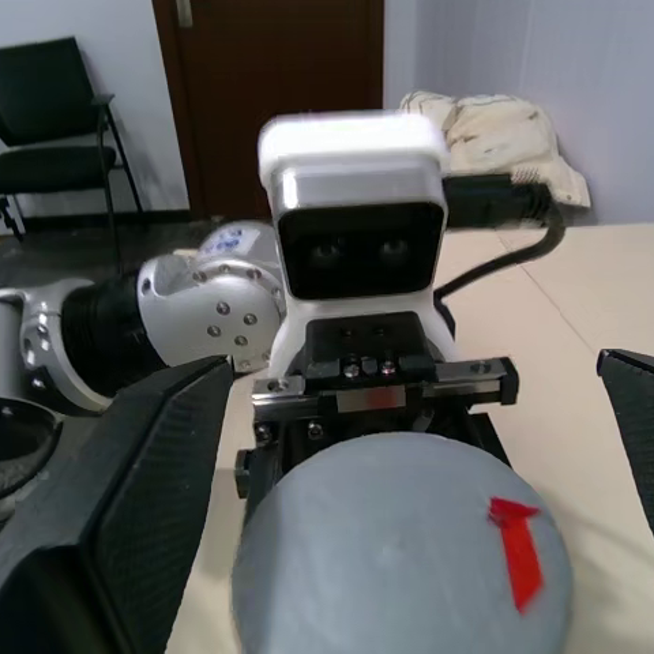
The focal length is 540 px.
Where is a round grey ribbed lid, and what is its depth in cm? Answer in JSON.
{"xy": [372, 551], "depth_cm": 8.4}
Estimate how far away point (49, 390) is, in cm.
24.7
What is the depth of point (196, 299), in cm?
23.4
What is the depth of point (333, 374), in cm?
14.7
